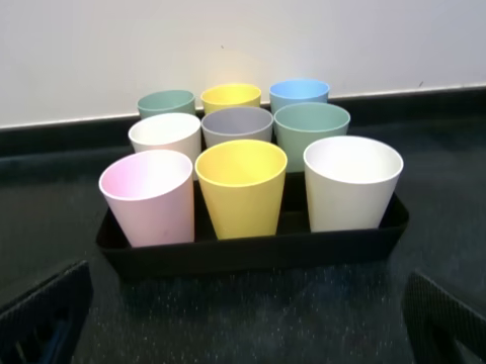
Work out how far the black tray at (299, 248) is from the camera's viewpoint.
Its depth is about 26.4cm.
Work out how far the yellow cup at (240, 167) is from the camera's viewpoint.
Its depth is about 29.7cm.
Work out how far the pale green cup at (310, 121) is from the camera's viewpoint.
Its depth is about 36.2cm.
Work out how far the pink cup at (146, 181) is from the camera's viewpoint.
Its depth is about 29.5cm.
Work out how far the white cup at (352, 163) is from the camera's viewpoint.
Its depth is about 28.3cm.
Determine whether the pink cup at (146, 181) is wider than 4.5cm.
yes
